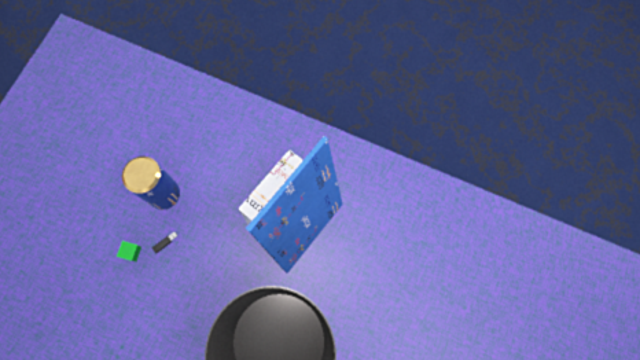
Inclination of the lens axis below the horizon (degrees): 76 deg
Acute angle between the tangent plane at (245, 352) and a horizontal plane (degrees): 0 deg
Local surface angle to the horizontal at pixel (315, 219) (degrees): 79 deg
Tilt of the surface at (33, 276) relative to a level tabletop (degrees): 0 deg
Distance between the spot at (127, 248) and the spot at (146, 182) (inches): 5.7 inches
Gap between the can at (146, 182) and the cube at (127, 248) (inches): 2.5 inches
